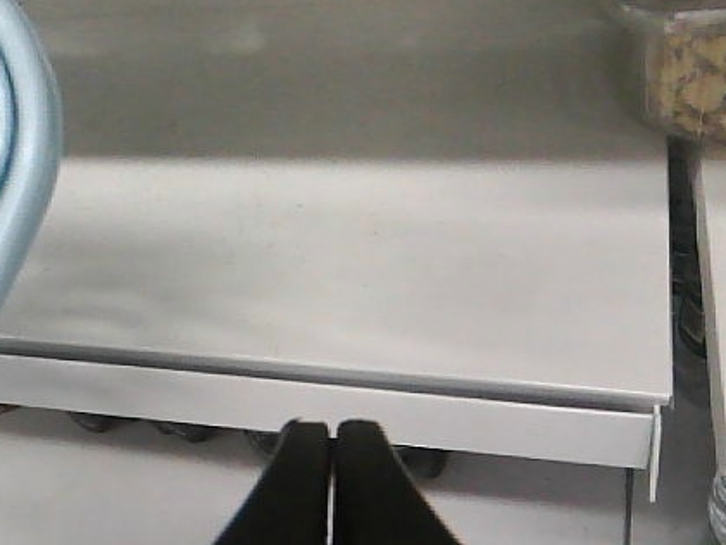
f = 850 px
Q: closest to cam between pixel (x=644, y=402) and pixel (x=187, y=335)?
A: pixel (x=644, y=402)
Q: What's the camera depth reading for pixel (x=118, y=175) in cm?
A: approx. 48.5 centimeters
Q: What's the depth of pixel (x=485, y=400) in this frame in cm?
A: approx. 33.7 centimeters
Q: how far away is pixel (x=616, y=271) from the camera in this shot
I need it in cm.
A: approx. 36.6 centimeters
Q: Judging from the image, how far is pixel (x=28, y=387) from pixel (x=485, y=400) in cm?
A: approx. 22.2 centimeters
Q: If I drew a straight line from pixel (x=187, y=335) to pixel (x=616, y=271), how long would it be in cm?
A: approx. 19.0 centimeters
Q: Is the gap between the camera and pixel (x=564, y=37) smaller than 87 centimeters?
A: yep
Q: Any idea how far pixel (x=564, y=37) is from pixel (x=118, y=175) in cm?
A: approx. 27.2 centimeters
